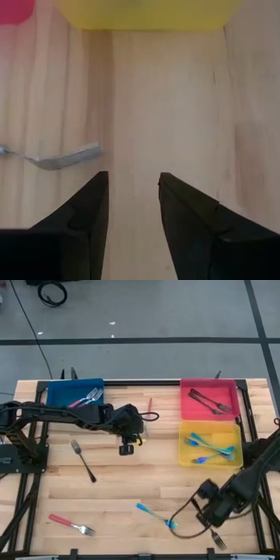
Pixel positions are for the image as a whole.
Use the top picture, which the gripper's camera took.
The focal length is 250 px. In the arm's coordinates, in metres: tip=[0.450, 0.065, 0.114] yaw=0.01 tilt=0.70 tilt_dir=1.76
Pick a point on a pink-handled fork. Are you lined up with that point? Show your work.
Pink-handled fork: pixel (6, 149)
Spot straight below the gripper: (149, 208)
Offset right in the image ≈ -0.132 m
Offset up in the image ≈ 0.054 m
Image right, in the arm's axes = (cos(yaw), sin(yaw)) = (cos(0.01), sin(0.01)) = (1.000, 0.010)
Image up, in the arm's axes = (-sin(yaw), cos(yaw)) = (-0.010, 1.000)
Move = offset right · image right + offset up · image up = -0.132 · (1.000, 0.010) + 0.054 · (-0.010, 1.000) = (-0.133, 0.053) m
Goal = tip + move = (0.450, 0.065) + (-0.133, 0.053) = (0.317, 0.118) m
Length of the move = √((-0.133)² + 0.053²) = 0.143 m
Lined up (within 0.02 m)? 0.143 ≥ 0.02, so no
